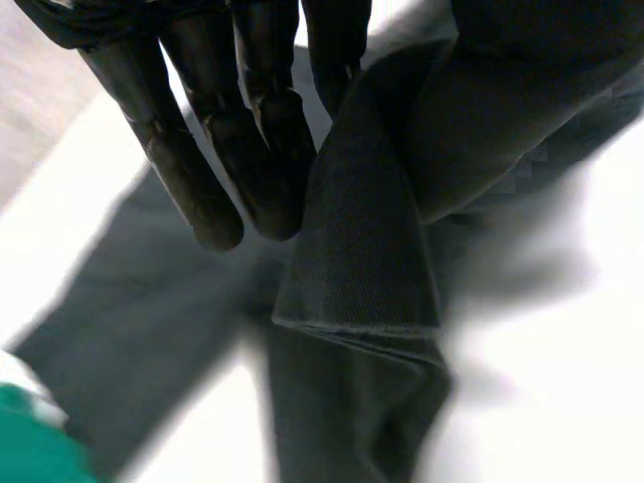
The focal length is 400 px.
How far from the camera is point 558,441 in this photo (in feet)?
0.868

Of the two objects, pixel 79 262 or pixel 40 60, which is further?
pixel 40 60

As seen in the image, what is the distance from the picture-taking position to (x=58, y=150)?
683 mm

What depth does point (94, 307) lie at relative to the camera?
1.225 ft

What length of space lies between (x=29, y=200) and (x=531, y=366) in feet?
2.289

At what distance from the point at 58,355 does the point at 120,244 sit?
0.119 meters

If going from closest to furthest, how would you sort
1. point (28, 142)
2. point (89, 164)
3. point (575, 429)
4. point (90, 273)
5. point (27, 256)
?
point (575, 429)
point (90, 273)
point (27, 256)
point (89, 164)
point (28, 142)

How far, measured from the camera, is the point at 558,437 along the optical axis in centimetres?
26.5

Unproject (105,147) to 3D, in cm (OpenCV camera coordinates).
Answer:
(-31.8, -14.3, 57.3)

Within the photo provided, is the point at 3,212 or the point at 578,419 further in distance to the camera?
the point at 3,212

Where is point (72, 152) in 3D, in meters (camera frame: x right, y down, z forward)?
(-0.405, -0.150, 0.634)

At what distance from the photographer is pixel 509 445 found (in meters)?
0.270

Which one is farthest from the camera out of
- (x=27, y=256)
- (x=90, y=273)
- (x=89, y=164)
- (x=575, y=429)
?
(x=89, y=164)

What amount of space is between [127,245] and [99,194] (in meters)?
0.130

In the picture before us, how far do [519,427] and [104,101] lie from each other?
801mm

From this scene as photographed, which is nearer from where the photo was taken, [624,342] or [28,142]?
[624,342]

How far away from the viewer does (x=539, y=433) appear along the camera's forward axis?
0.269 metres

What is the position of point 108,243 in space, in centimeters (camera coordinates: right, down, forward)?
(-22.8, -0.2, 41.6)

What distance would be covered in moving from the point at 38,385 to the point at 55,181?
371mm

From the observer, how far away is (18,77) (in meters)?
0.659

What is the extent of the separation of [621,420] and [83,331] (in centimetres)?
43.2

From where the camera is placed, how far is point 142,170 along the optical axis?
0.471m

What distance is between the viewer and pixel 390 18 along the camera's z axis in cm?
42.1
